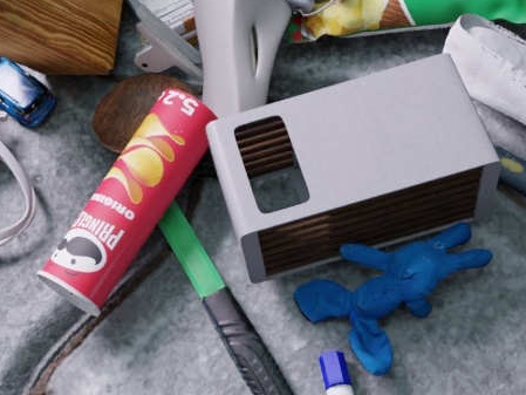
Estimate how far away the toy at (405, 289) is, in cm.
95.8
